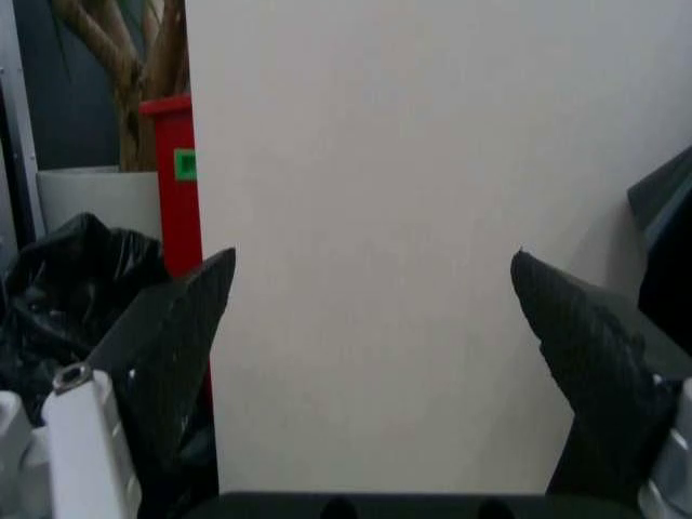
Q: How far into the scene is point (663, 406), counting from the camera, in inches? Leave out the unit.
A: 2.7
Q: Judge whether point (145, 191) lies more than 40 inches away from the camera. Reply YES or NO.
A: NO
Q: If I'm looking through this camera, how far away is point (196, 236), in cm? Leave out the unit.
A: 58.9
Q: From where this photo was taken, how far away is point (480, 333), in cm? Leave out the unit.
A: 40.5
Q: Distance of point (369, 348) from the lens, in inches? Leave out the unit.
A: 17.0
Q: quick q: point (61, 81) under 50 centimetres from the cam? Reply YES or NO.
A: NO
